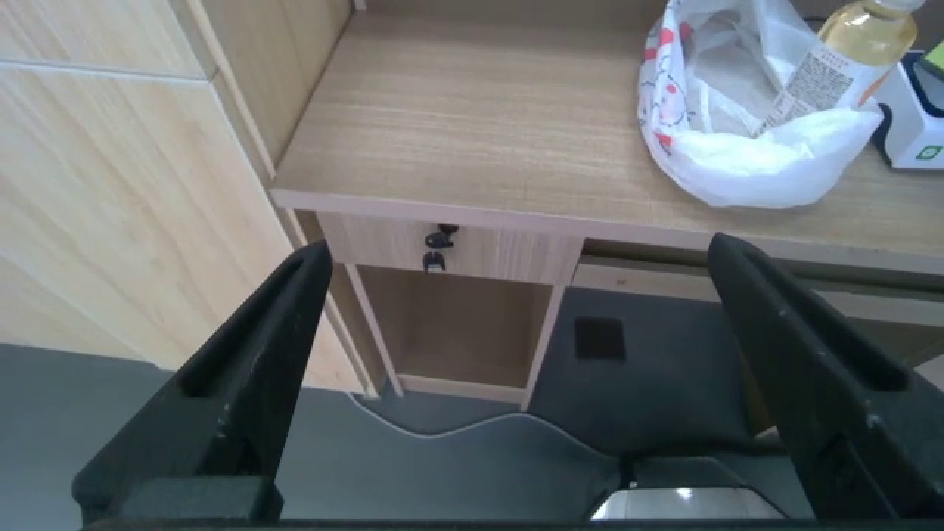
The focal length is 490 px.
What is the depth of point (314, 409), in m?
1.087
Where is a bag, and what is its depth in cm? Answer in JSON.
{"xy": [726, 44], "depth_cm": 60.3}
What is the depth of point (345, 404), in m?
1.093
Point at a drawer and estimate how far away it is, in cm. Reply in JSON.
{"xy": [496, 252], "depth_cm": 54.1}
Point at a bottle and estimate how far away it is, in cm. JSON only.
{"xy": [870, 30], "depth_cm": 38.8}
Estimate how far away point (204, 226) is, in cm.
56.0
